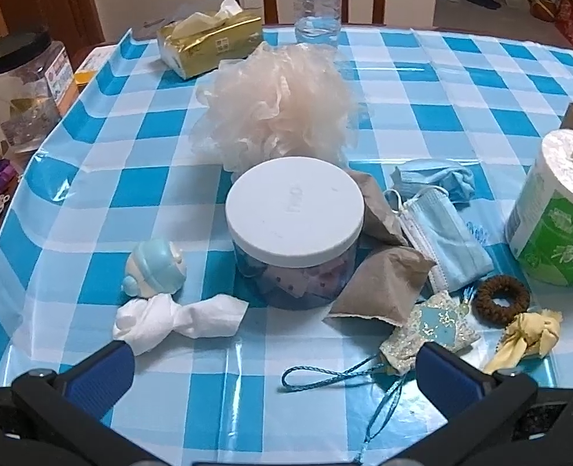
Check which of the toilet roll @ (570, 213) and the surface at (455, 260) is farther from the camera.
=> the surface at (455, 260)
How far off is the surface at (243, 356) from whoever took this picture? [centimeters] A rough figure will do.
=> 30cm
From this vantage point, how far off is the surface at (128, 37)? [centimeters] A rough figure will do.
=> 64cm
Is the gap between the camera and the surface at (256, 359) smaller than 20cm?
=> nope
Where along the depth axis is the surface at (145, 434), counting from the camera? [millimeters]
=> 261mm
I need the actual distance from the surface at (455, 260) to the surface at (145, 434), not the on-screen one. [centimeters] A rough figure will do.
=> 26cm
